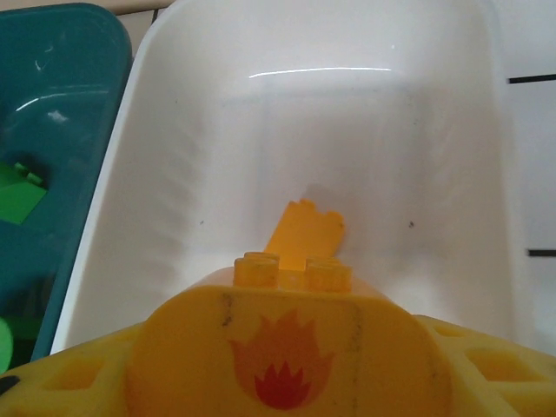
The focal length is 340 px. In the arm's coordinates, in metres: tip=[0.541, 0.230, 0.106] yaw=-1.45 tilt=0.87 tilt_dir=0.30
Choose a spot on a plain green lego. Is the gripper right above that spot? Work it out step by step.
Plain green lego: at (22, 193)
Where the gripper would land: (285, 338)
Offset right in the picture ≈ -0.188 m
Offset up in the picture ≈ 0.094 m
Picture right, in the arm's axes = (cos(yaw), sin(yaw)) = (cos(-1.45), sin(-1.45)) = (0.121, -0.993)
Picture up, in the arm's axes = (-sin(yaw), cos(yaw)) = (0.993, 0.121)
Move = offset right × picture right + offset up × picture up = -0.188 × (0.121, -0.993) + 0.094 × (0.993, 0.121) = (0.071, 0.198) m
Goal = tip + move = (0.541, 0.230) + (0.071, 0.198) = (0.612, 0.428) m
Distance to move = √(0.071² + 0.198²) = 0.210 m
Lined up (within 0.02 m)? 0.210 ≥ 0.02, so no
